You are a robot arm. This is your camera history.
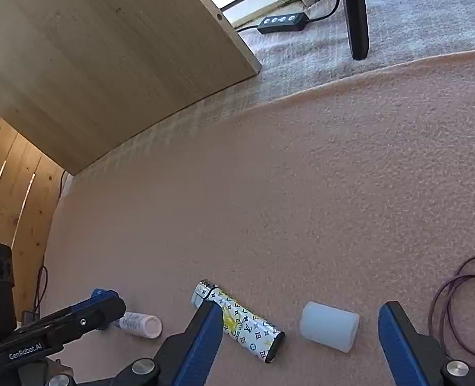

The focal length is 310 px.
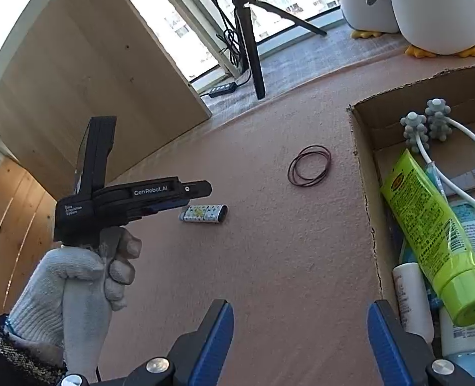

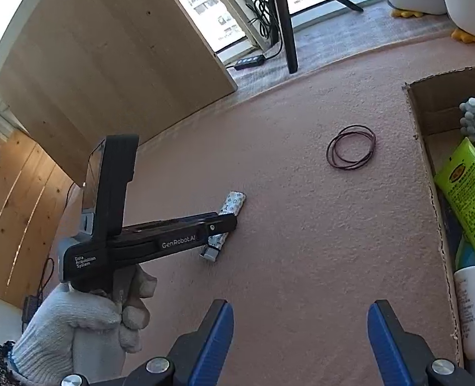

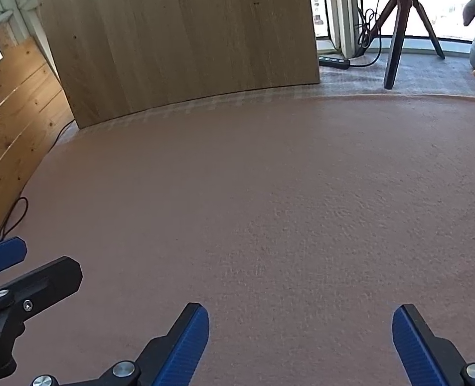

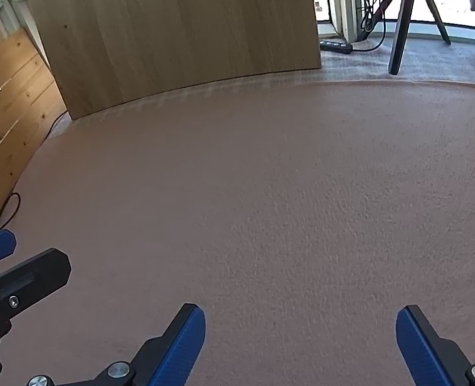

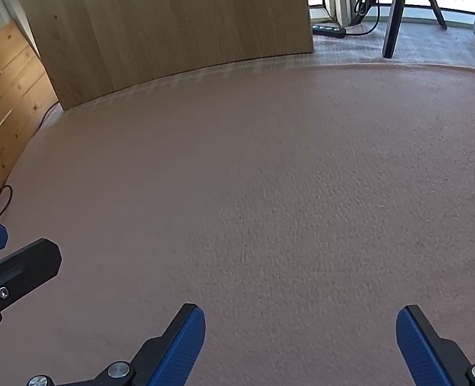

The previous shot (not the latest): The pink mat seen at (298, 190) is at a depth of 30 centimetres.
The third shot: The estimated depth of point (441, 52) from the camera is 29 centimetres.
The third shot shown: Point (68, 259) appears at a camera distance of 19 centimetres.
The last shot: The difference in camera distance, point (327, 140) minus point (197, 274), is 5 centimetres.
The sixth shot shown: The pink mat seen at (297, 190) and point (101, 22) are 48 centimetres apart.
